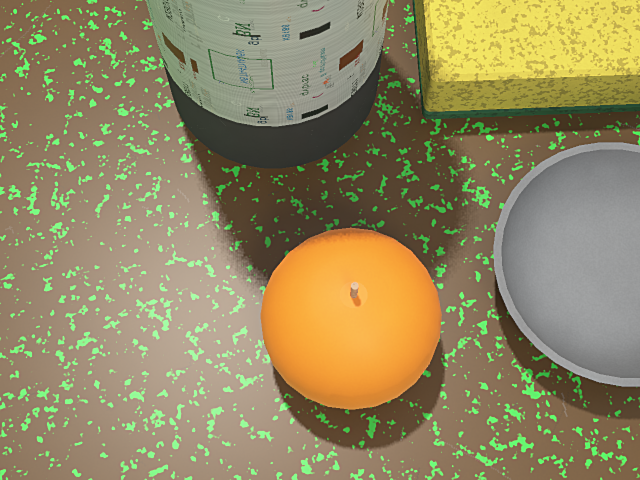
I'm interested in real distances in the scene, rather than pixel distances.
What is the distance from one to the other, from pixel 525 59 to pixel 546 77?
1.1cm

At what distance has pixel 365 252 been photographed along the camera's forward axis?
14.21 inches

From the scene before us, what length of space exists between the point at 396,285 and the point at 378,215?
0.242ft

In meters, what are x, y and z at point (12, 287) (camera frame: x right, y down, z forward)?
(-0.120, 0.019, 0.415)

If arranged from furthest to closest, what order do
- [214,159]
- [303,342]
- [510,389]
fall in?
1. [214,159]
2. [510,389]
3. [303,342]

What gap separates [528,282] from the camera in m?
0.41

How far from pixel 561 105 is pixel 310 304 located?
149 mm

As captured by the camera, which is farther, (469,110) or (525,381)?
(469,110)

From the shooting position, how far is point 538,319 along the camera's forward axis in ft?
1.32

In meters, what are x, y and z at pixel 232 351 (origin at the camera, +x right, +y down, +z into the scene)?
(-0.034, 0.043, 0.407)

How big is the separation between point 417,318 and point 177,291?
106 millimetres

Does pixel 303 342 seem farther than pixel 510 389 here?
No

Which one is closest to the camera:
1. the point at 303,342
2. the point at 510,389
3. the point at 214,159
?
the point at 303,342

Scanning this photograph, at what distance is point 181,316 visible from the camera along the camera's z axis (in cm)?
41.1

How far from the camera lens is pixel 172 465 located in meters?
0.39

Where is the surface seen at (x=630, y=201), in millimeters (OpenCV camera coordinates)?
(123, -15, 420)

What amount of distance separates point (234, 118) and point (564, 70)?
5.05 inches

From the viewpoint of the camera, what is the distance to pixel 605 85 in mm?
417

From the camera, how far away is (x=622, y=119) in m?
0.44

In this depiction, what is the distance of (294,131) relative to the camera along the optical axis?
40.1cm

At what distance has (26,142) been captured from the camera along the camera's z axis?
17.14 inches

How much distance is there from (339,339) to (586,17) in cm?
16.8
